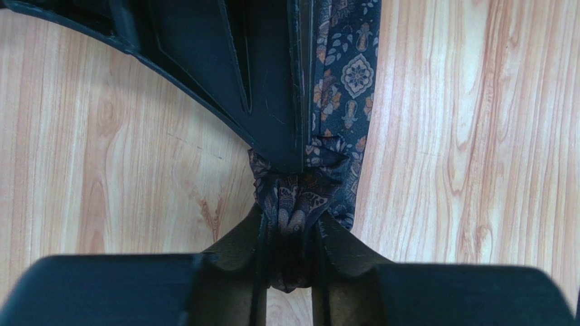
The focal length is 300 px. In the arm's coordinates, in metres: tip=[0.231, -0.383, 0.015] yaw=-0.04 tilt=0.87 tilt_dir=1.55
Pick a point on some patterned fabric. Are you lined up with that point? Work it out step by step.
Patterned fabric: at (300, 197)
Where the gripper would land if it went straight down: (292, 201)
Offset right in the picture ≈ 0.004 m
Offset up in the picture ≈ 0.006 m
Picture right, in the arm's axes = (cos(yaw), sin(yaw)) = (cos(-0.04), sin(-0.04)) = (0.999, -0.040)
Picture up, in the arm's axes = (-sin(yaw), cos(yaw)) = (0.040, 0.999)
Move = offset right × picture right + offset up × picture up = 0.004 × (0.999, -0.040) + 0.006 × (0.040, 0.999) = (0.004, 0.006) m
Goal = tip + move = (0.231, -0.383) + (0.004, 0.006) = (0.235, -0.377) m
Distance to move = √(0.004² + 0.006²) = 0.007 m
Lined up (within 0.02 m)? 0.007 < 0.02, so yes
